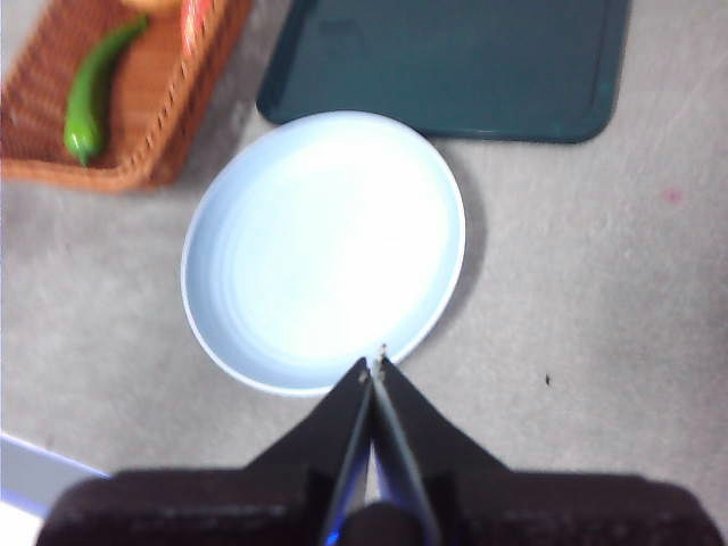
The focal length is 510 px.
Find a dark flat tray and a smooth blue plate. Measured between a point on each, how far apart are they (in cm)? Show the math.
Dark flat tray: at (455, 63), depth ≈ 37.7 cm
Smooth blue plate: at (320, 251), depth ≈ 36.2 cm
Offset across the image ≈ 17.0 cm
Depth offset = 37.7 - 36.2 = 1.5 cm
Straight-line distance = √(offset across the image² + depth offset²) = √(17.0² + 1.5²) = 17.1 cm
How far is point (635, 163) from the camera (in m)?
0.318
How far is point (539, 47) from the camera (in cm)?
36.1
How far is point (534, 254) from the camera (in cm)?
31.7
